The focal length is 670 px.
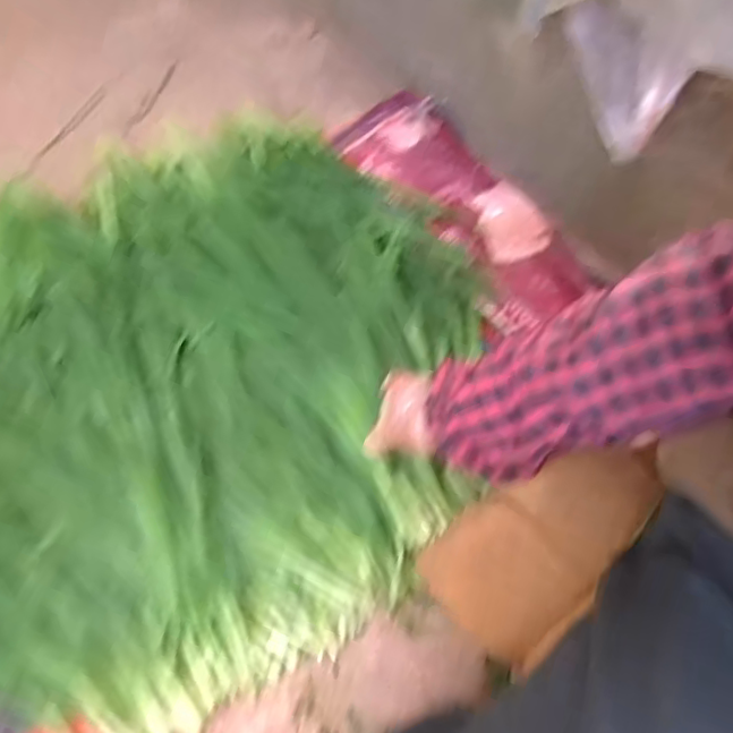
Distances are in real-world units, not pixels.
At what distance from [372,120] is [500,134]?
0.20 metres

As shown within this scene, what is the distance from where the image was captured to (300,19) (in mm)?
1135

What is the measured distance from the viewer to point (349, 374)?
69.7 centimetres

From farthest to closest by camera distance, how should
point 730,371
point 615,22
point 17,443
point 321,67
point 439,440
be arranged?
point 321,67 > point 17,443 > point 615,22 > point 439,440 > point 730,371

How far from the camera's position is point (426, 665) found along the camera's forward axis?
2.301 feet

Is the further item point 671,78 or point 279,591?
point 279,591

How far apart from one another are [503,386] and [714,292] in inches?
6.38

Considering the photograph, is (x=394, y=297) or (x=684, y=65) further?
(x=394, y=297)

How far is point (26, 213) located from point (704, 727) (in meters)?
0.77

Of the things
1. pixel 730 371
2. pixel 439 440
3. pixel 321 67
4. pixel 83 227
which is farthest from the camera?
pixel 321 67

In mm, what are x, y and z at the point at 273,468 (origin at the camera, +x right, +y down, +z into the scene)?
(-92, 100, 671)

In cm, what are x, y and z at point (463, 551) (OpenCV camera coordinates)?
(7.7, 14.5, 53.4)

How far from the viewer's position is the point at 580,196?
0.89 metres

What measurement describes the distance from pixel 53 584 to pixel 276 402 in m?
0.26

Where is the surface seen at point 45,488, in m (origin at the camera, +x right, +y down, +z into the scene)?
(-0.302, 0.115, 0.644)

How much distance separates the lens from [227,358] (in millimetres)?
676

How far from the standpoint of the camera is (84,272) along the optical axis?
27.45 inches

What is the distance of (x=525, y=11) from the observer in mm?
681

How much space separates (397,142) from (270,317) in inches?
16.69

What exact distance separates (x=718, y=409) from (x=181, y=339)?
0.49 metres

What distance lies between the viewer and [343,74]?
1026 millimetres

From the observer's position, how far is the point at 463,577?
0.52 m

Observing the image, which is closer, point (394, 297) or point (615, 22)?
point (615, 22)
